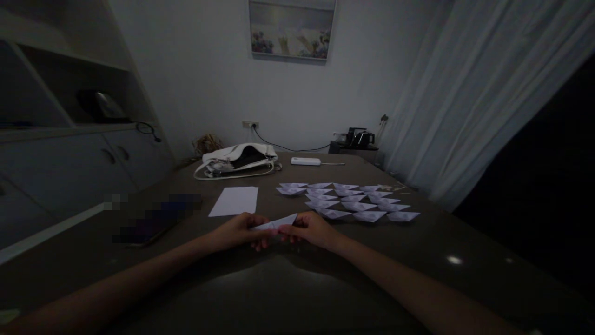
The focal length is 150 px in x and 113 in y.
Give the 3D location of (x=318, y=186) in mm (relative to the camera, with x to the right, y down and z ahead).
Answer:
(59, 77, 489)

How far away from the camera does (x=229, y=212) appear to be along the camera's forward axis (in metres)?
0.364

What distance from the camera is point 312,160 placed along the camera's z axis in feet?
2.423

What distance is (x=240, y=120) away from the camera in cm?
143.8

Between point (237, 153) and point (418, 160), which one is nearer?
point (237, 153)

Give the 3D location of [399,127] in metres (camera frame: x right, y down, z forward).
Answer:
(0.939, -0.530, 1.408)

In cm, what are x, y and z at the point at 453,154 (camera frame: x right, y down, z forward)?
(95.0, -12.4, 92.3)

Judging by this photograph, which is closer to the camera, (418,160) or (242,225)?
(242,225)

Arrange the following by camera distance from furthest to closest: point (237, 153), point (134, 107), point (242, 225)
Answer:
point (134, 107) > point (237, 153) > point (242, 225)

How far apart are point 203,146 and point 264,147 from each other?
1017mm

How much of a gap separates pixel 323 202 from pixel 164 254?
32.6cm

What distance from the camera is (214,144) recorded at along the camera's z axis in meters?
1.312

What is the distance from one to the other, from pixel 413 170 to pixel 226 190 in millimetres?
1393

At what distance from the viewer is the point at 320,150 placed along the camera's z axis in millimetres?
1595

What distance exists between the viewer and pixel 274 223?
0.907ft

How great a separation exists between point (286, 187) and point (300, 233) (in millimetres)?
237

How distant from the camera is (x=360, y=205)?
40.7 cm

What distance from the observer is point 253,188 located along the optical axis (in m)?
0.479

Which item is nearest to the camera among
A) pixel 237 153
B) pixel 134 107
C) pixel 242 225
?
pixel 242 225

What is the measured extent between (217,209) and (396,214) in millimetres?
450

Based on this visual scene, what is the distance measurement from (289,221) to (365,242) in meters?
0.388

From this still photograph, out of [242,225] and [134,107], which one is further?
[134,107]

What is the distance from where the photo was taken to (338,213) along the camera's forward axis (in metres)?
0.363
